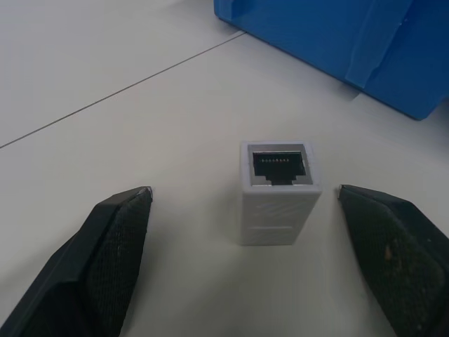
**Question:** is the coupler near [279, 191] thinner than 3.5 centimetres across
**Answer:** yes

